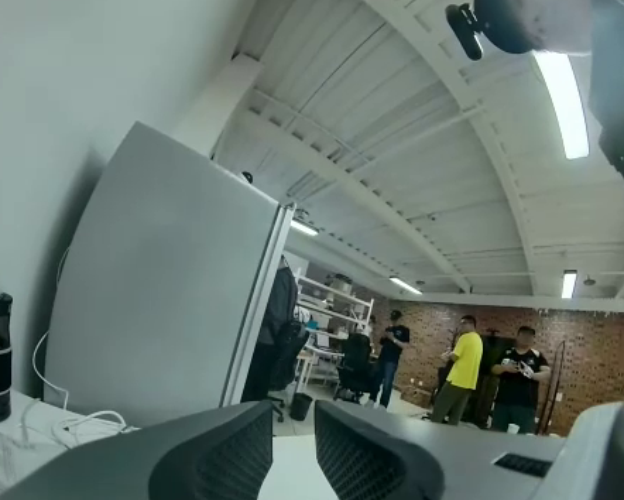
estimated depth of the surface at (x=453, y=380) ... 84 inches
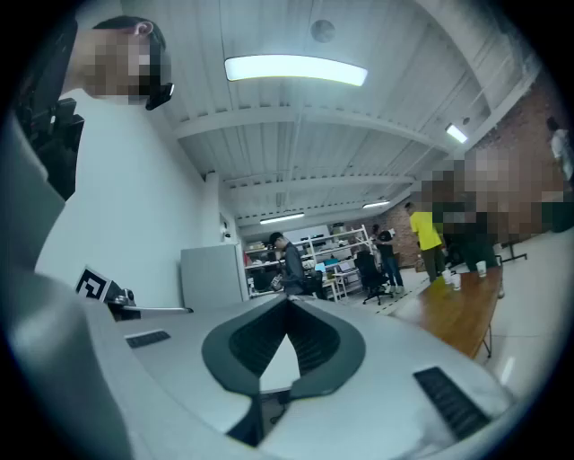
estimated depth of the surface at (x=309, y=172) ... 104 inches
